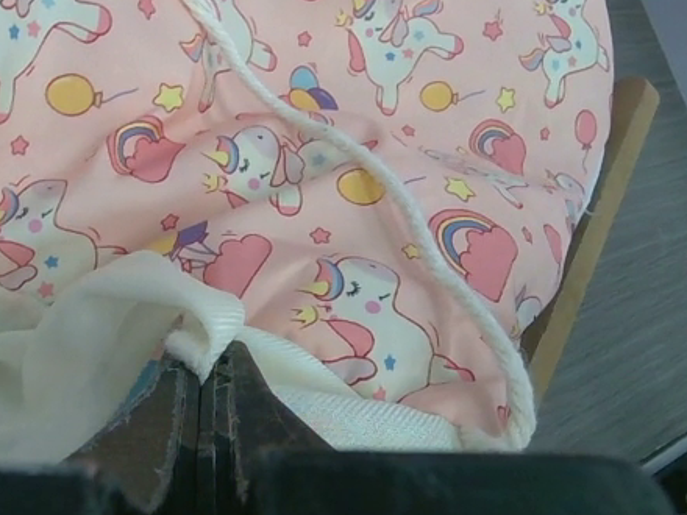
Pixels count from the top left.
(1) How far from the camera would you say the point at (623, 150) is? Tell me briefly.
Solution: Close to 38.9 cm.
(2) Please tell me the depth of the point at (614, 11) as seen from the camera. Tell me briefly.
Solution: Estimated at 74.1 cm.
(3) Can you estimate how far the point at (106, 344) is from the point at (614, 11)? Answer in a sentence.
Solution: That's roughly 71.9 cm.
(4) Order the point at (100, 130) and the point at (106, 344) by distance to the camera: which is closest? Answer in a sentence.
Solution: The point at (106, 344) is nearer.
